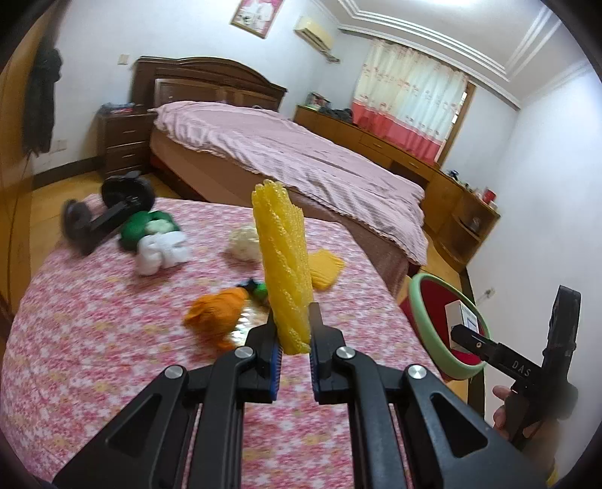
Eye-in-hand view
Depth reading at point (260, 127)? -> 176.0cm
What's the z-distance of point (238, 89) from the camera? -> 204.0cm
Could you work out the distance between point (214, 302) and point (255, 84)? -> 284.9cm
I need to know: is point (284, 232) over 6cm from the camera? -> yes
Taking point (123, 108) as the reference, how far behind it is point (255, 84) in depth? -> 105.6cm
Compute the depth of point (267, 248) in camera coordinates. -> 9.4cm
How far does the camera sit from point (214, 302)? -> 20.6cm
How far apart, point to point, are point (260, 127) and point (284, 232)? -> 197.8cm
